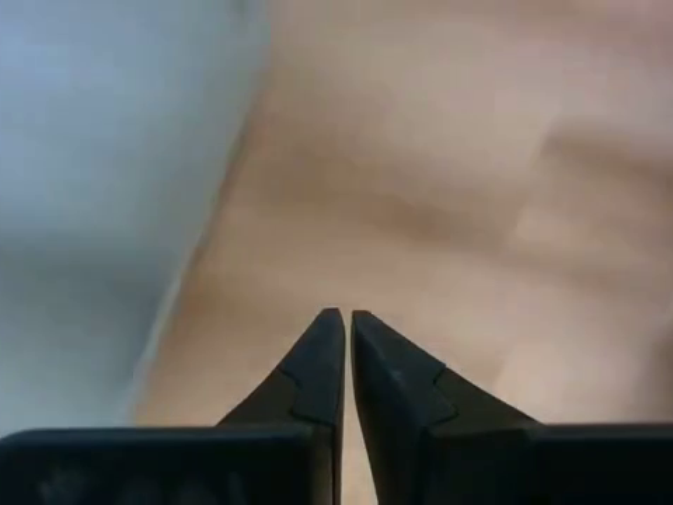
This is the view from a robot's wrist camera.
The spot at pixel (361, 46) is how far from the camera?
It's about 16.8 cm away.

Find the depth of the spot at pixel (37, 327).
It's roughly 17.3 cm from the lens.

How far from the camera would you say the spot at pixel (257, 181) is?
Around 17.3 cm.

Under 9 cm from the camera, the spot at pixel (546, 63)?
No.

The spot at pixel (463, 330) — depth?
19.5 cm or so.

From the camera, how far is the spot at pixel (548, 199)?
Somewhere near 18.8 cm.

